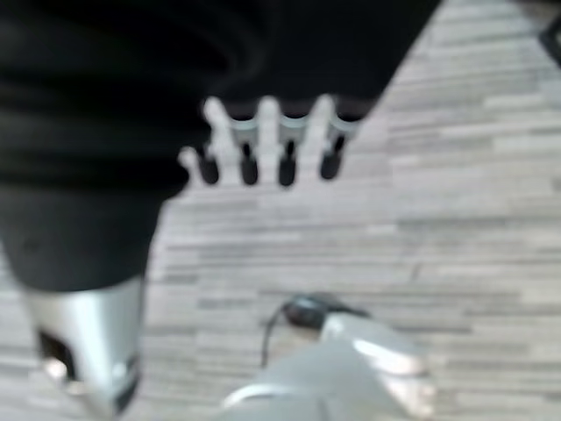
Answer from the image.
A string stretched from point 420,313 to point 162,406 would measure 60.2 cm.
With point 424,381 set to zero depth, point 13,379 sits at 40.4 cm.
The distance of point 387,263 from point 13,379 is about 106.8 cm.
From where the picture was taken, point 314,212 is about 58.7 cm away.
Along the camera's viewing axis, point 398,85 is 57.9 cm out.
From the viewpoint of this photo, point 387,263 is 52.4 cm away.
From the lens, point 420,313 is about 50.0 cm away.
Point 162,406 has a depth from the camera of 61.3 cm.
